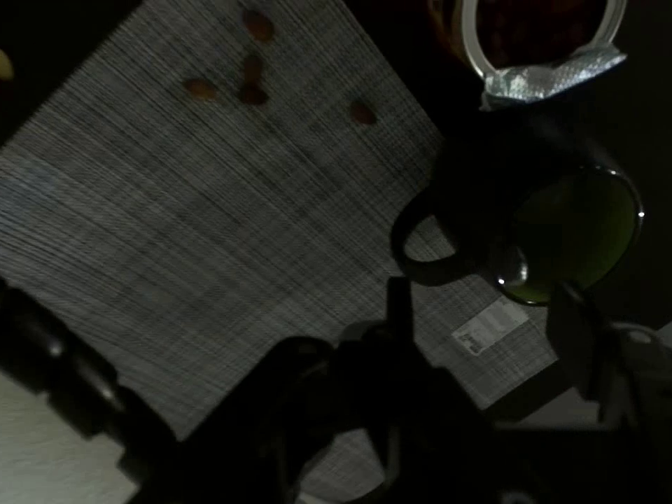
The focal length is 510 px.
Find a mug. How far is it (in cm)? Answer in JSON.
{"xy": [530, 198], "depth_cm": 24.8}
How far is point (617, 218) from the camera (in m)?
0.272
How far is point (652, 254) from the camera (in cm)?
44.7
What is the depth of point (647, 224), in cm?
42.4
